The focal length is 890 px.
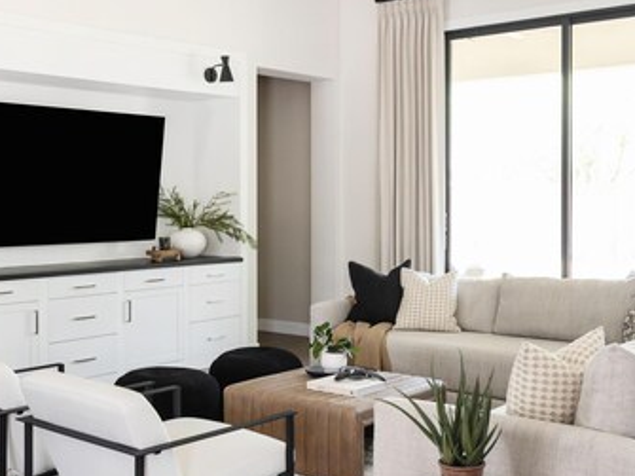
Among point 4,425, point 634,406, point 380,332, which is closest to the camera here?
point 634,406

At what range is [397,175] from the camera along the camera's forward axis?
25.7 ft

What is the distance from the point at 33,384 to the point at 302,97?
6.19 metres

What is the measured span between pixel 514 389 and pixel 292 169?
615cm

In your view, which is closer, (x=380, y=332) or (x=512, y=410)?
(x=512, y=410)

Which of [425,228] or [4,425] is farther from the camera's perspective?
[425,228]

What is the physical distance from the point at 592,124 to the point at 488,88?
3.18ft

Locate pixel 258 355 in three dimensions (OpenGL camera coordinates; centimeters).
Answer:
(-34, -68, -514)

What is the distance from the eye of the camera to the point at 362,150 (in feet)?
26.8

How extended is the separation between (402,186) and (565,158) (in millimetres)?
1373

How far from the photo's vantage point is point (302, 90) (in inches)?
349

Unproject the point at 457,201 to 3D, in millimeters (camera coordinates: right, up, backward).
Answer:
(1201, 310, -7800)

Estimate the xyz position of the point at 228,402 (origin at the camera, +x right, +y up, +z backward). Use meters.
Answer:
(-0.44, -0.82, -4.40)

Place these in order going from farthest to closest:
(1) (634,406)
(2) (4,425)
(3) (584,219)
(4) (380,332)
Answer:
(3) (584,219)
(4) (380,332)
(2) (4,425)
(1) (634,406)

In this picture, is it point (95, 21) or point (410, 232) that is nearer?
point (95, 21)

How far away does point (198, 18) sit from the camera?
684cm

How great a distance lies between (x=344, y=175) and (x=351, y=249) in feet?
2.25

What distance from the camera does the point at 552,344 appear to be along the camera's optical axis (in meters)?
5.60

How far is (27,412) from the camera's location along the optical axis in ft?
10.8

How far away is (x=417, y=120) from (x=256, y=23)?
62.9 inches

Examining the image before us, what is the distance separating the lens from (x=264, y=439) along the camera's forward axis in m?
3.39

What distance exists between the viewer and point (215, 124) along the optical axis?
7.35 metres

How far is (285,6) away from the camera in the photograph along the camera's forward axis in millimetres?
7634
